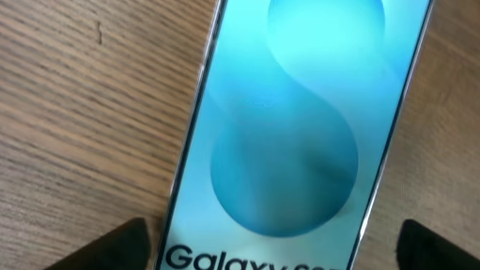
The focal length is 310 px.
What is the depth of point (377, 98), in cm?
11.0
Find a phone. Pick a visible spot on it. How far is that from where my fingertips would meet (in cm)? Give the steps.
Where the fingertips would meet: pixel (275, 234), depth: about 9.5 cm
Phone: pixel (320, 19), depth: about 10.2 cm
Ahead = object depth - fingertip depth = 10.2 - 9.5 = 0.7 cm
Right of the fingertips: about 1.5 cm
Down from the fingertips: about -7.0 cm
Total distance = sqrt(ahead^2 + right^2 + down^2) = sqrt(0.7^2 + 1.5^2 + (-7.0)^2) = 7.2 cm
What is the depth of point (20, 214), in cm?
9.6
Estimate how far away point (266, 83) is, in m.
0.101
